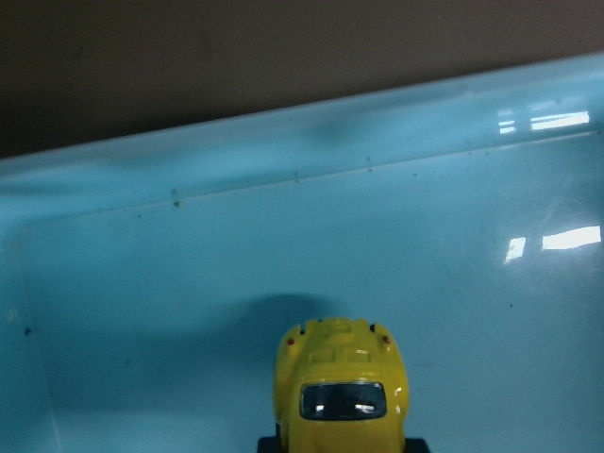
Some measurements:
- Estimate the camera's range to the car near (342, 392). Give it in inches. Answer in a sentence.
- In camera coordinates, the car near (342, 392) has a depth of 4.8 in.
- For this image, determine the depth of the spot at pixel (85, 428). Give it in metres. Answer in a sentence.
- The spot at pixel (85, 428) is at a depth of 0.200 m.
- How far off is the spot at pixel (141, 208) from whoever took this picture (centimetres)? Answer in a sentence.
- The depth of the spot at pixel (141, 208) is 18.9 cm.
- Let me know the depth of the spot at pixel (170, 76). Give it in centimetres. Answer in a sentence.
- The estimated depth of the spot at pixel (170, 76) from the camera is 18.5 cm.
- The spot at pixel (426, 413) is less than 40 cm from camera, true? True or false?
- true
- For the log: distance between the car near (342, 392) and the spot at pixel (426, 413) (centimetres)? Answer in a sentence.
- The car near (342, 392) and the spot at pixel (426, 413) are 9.0 cm apart.
